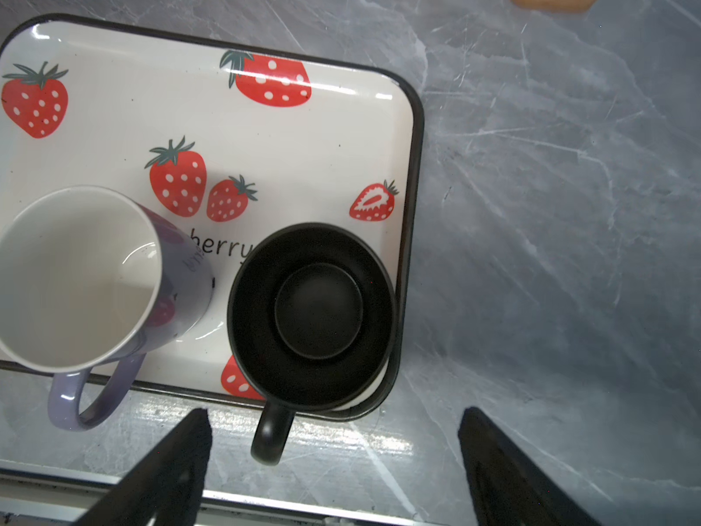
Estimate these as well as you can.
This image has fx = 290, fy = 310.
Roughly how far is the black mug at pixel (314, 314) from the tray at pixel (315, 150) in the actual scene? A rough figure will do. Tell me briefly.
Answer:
That's roughly 13 cm.
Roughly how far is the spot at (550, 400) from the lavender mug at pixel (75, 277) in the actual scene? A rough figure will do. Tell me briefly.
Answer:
That's roughly 35 cm.
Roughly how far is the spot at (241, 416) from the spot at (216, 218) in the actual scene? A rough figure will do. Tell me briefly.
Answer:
That's roughly 15 cm.
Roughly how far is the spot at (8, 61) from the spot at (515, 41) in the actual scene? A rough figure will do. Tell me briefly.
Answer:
That's roughly 45 cm.
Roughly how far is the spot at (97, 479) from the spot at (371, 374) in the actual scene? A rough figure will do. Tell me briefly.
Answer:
That's roughly 23 cm.
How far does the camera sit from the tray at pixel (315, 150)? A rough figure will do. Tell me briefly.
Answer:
Its depth is about 25 cm.
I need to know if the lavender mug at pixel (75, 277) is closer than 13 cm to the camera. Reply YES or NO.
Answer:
NO
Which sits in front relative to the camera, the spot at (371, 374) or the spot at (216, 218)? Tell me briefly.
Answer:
The nearer one is the spot at (371, 374).
